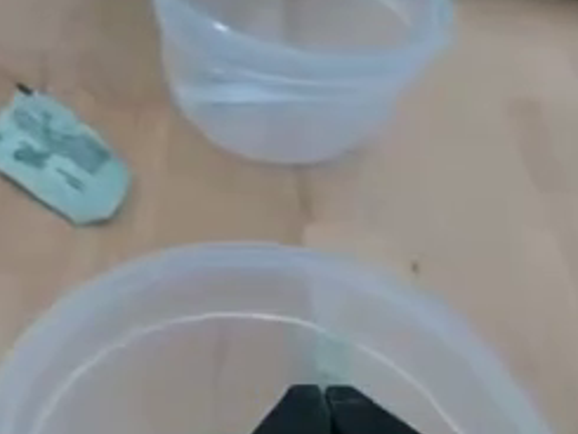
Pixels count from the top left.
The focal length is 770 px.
At what distance from the camera does the surface at 147,119 appear? (Unit: centimetres) 28.0 centimeters
the surface at 574,281 further than 20 centimeters from cam Yes
Could you work out the distance between the surface at 88,402 and the surface at 234,404? (Unit: centimetres) 4.3 centimeters
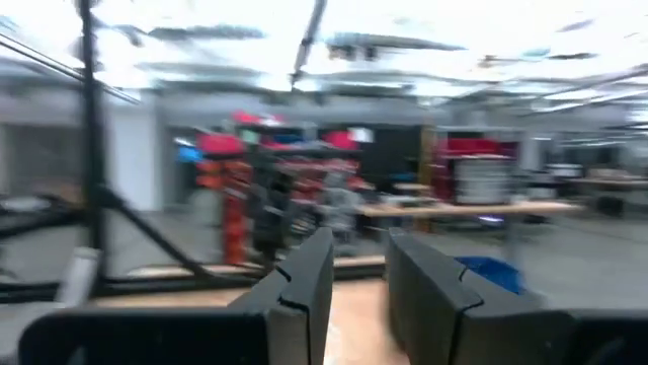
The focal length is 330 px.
At what distance from the camera does the surface at 177,110 appear? (Unit: centimetres) 523.5 centimeters
the surface at 312,100 further than 270 centimeters from cam Yes
Could you work out the distance between the surface at 312,100 and the surface at 177,110? (Unit: centimetres) 217.2 centimeters
